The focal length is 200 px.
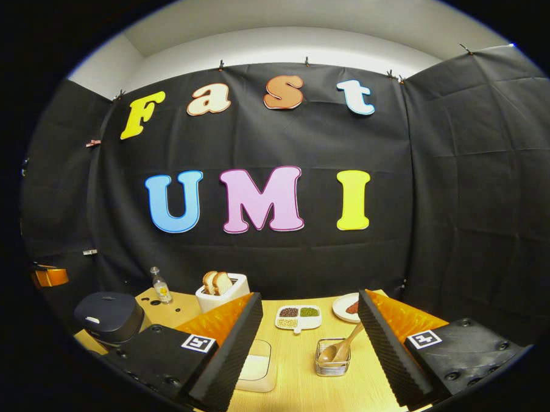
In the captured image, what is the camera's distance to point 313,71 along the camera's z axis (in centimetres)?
82.9

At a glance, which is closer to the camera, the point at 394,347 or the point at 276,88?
the point at 394,347

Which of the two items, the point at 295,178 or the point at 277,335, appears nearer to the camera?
the point at 277,335

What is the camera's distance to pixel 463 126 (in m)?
0.521

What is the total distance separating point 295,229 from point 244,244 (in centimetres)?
24.4

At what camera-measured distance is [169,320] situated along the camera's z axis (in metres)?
0.557

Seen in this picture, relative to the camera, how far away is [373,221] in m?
0.878

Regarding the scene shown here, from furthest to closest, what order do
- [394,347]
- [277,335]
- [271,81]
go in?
[271,81] → [277,335] → [394,347]

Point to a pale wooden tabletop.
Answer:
(306, 380)

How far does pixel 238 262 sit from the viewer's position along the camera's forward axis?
0.868 metres

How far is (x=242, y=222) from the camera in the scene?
0.865 m

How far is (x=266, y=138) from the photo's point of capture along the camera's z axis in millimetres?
852

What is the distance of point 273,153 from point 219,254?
1.898 feet

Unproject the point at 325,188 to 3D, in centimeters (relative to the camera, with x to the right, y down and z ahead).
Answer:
(22.9, -8.9, 87.2)

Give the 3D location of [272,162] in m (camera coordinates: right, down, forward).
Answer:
(-0.014, -0.218, 0.859)

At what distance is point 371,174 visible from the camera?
871 mm

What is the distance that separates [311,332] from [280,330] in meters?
0.103

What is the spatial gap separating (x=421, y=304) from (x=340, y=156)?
1.018 meters
